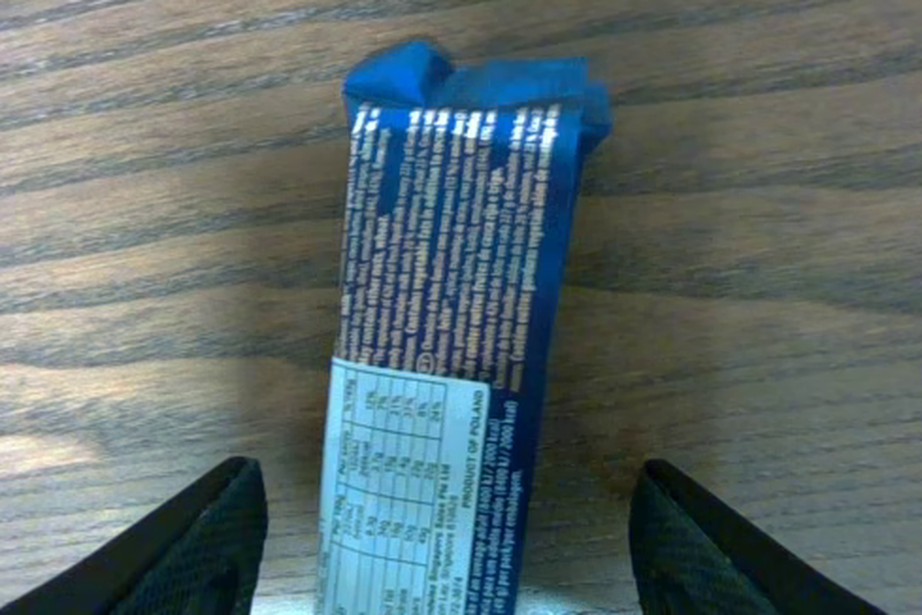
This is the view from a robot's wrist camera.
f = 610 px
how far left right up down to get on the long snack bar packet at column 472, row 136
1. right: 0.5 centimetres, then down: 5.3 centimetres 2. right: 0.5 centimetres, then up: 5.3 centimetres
2.
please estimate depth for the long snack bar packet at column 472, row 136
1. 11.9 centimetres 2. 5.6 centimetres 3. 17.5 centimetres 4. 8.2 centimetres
4.
